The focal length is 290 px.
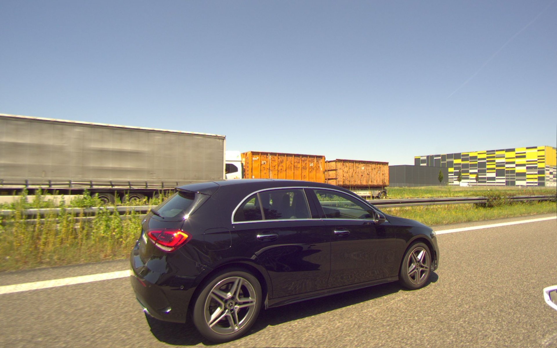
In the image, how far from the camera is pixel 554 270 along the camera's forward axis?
4.81 m

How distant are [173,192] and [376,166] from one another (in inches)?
806

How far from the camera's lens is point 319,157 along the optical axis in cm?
2466

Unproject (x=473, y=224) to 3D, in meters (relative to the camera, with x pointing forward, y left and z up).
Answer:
(9.67, -6.54, -1.56)

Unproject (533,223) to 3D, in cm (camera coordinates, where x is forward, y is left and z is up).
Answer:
(1011, -897, -160)

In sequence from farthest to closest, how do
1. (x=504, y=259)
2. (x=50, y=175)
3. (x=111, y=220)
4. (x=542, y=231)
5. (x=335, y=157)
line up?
(x=335, y=157), (x=50, y=175), (x=542, y=231), (x=504, y=259), (x=111, y=220)

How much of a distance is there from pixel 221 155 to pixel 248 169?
5.90 feet

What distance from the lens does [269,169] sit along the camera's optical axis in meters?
22.2

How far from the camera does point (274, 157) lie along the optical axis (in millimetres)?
22422

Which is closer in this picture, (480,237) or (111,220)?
(111,220)

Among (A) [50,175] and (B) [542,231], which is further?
(A) [50,175]

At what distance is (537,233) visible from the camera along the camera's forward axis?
820 centimetres

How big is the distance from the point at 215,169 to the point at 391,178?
2040 centimetres

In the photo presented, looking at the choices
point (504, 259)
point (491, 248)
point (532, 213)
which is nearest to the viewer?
point (504, 259)

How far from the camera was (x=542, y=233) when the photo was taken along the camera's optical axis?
27.3ft

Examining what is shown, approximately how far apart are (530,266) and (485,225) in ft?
16.1

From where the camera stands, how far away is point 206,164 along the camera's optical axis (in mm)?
15581

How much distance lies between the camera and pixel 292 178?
2325 cm

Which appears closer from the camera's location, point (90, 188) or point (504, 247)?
point (504, 247)

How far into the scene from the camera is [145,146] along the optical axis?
14078 mm

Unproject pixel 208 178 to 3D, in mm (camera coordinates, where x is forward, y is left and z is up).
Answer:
(15630, 3952, -140)

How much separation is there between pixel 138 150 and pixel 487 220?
15.3 meters

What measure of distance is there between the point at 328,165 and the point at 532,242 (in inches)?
731
